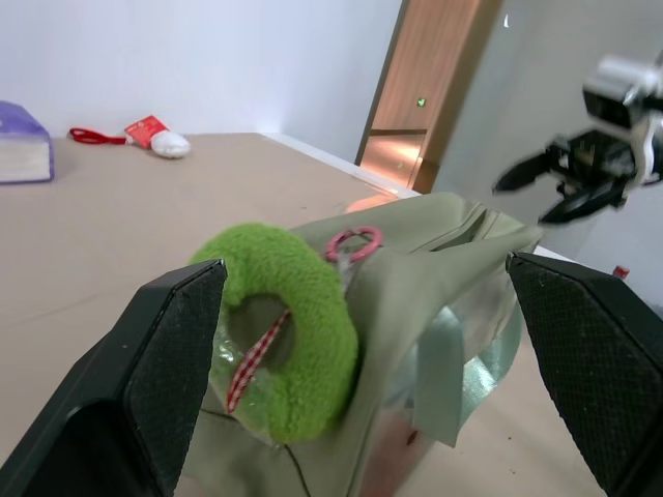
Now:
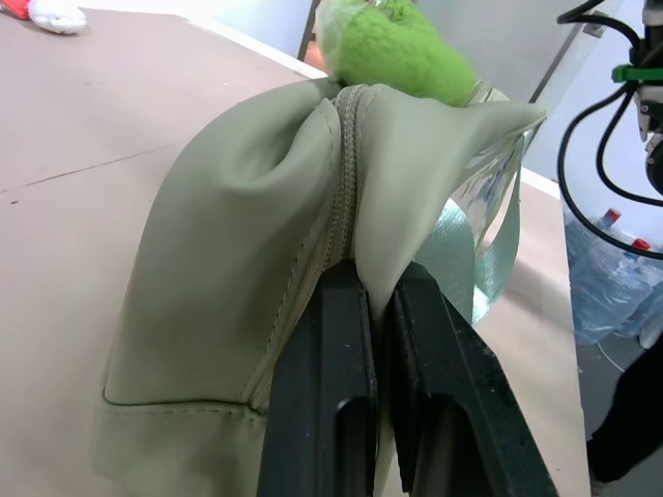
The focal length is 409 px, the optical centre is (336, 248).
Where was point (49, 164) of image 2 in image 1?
[163, 261]
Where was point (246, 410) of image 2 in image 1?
hidden
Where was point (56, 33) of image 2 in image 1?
[168, 158]
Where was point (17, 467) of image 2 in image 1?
hidden
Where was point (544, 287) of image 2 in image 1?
hidden
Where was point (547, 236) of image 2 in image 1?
hidden
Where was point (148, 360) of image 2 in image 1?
hidden
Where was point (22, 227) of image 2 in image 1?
hidden
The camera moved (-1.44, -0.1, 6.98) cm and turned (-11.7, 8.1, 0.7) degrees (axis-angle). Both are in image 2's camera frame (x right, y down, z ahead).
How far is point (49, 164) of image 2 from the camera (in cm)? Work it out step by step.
In image 1: (163, 261)
Lens distortion: too large to triangulate
Depth by eye ~ 28.2 cm
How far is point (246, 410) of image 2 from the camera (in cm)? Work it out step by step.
In image 1: hidden, so can't triangulate
Depth by eye ~ 9.9 cm
